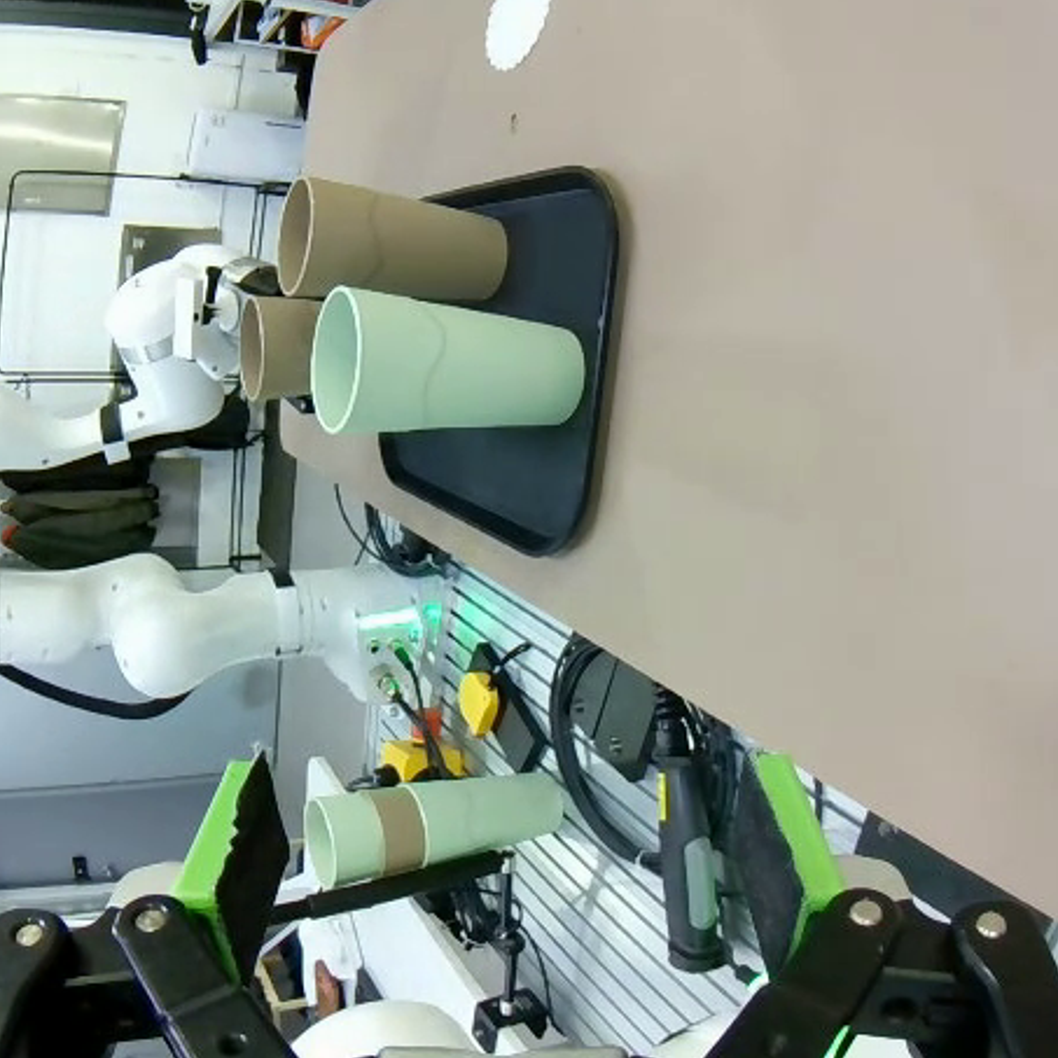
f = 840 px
To reach the tray seen at (517, 484), which way would the tan cup seen at (346, 234) need to slide across the image, right or left?
Answer:
Right
Can you tell me if the mint cup seen at (402, 363) is narrow enough for a gripper that opens to 17 cm? (Y/N)
Answer:
Y
what move in the camera's directions, left/right, up/down and forward/back, gets the mint cup seen at (402, 363) to where the tan cup seen at (346, 234) is?
Answer:
Left by 4.8 cm / up by 11.0 cm / forward by 8.1 cm
To reach the tan cup seen at (346, 234), which vertical direction in the picture must the tray seen at (517, 484) travel?
Answer:
Up
